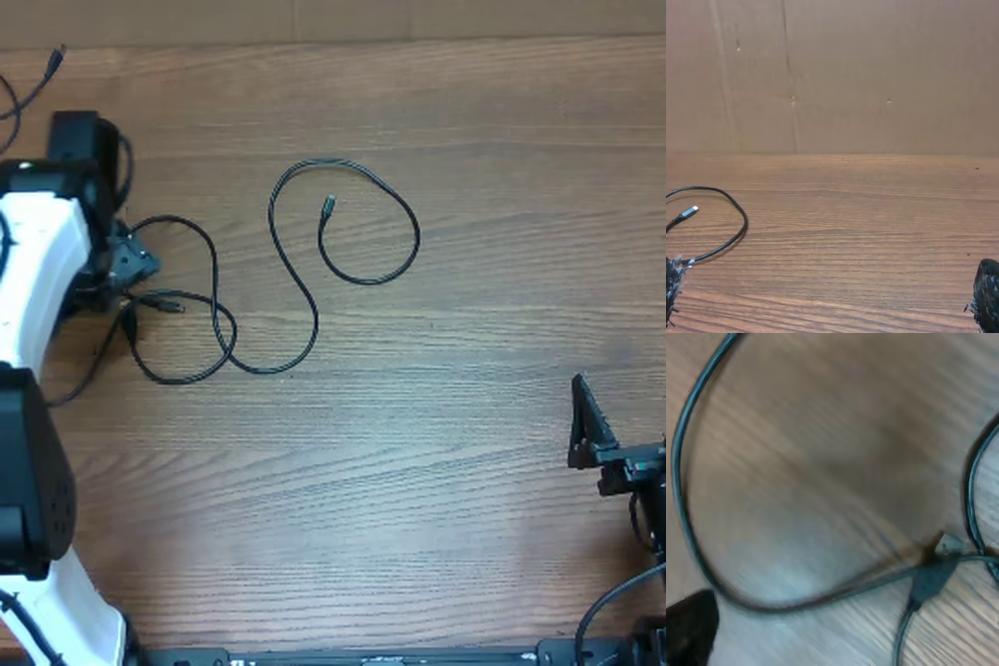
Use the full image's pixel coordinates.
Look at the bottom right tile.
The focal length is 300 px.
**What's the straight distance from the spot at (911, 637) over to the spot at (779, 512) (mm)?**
The distance is about 109 mm.

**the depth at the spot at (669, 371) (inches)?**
I'd estimate 7.2 in.

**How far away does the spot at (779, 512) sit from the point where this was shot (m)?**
About 0.182 m from the camera.

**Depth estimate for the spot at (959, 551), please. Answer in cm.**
Roughly 15.8 cm.

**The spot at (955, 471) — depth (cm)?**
The depth is 15.2 cm.

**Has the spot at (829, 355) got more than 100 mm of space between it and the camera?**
yes

